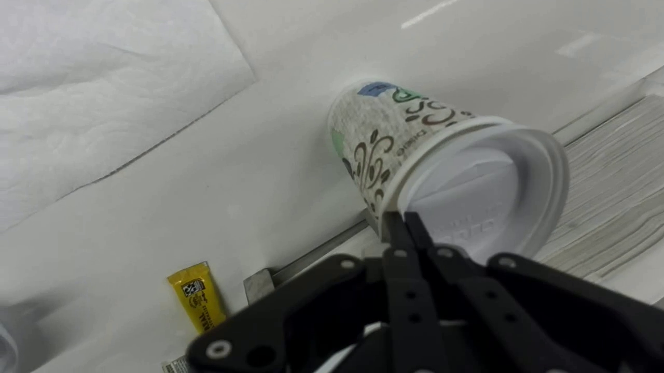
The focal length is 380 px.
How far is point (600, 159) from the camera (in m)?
0.338
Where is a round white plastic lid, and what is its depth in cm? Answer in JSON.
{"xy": [467, 199], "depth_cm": 18.2}
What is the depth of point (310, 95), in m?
0.253
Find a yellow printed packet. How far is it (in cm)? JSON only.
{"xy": [196, 298], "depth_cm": 30.2}
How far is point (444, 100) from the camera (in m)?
0.295
